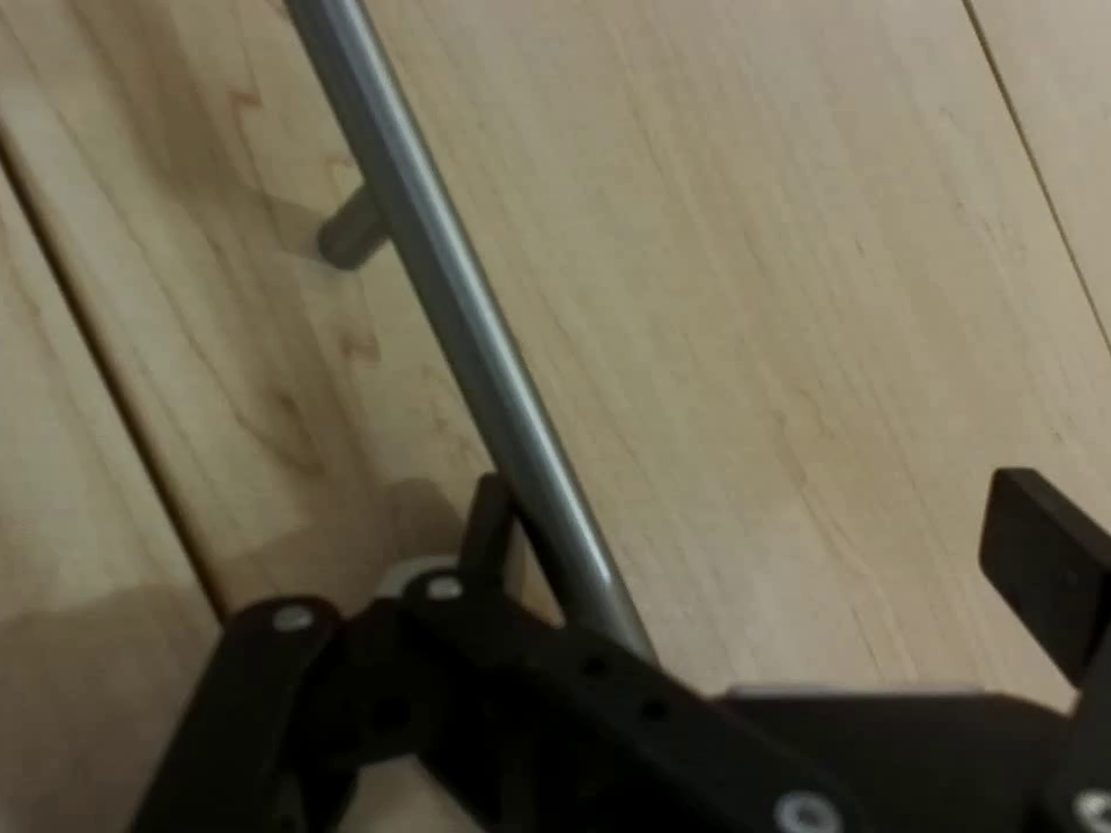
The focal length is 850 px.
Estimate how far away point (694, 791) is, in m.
0.072
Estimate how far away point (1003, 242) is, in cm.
32.7
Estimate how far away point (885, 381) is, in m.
0.248
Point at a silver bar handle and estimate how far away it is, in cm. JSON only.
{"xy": [418, 221], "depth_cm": 12.6}
